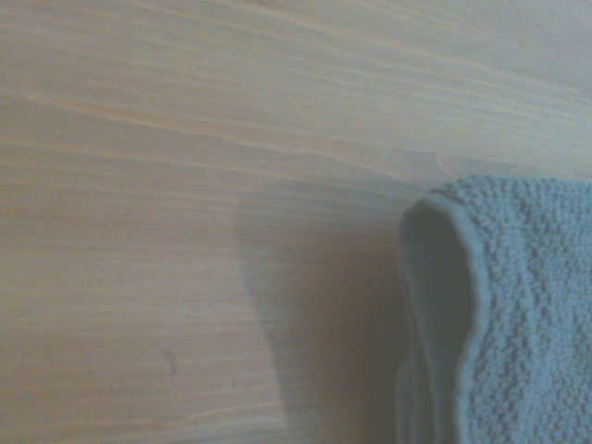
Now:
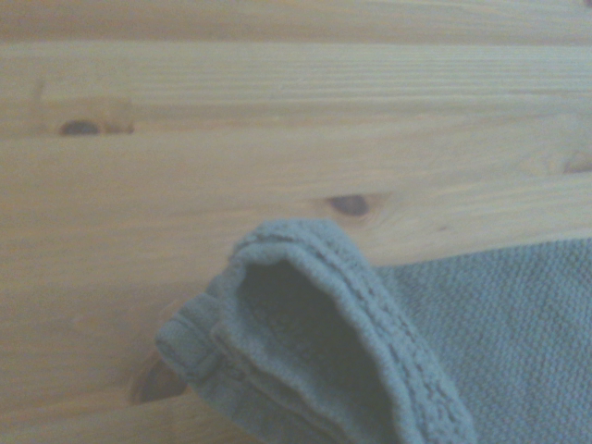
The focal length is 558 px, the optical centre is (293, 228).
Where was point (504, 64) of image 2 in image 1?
out of view
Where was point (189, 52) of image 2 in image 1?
out of view
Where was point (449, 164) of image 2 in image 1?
out of view
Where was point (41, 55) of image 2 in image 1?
out of view
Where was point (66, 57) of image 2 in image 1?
out of view
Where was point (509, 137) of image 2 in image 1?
out of view
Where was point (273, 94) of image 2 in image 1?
out of view
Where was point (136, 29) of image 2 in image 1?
out of view
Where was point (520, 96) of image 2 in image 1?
out of view
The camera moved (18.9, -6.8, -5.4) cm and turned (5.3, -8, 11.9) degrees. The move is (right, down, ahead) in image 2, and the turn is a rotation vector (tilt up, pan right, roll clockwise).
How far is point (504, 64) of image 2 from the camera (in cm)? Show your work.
In image 1: out of view, so can't triangulate
Estimated depth ≈ 41.8 cm
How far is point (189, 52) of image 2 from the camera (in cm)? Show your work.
In image 1: out of view, so can't triangulate
Estimated depth ≈ 34.4 cm
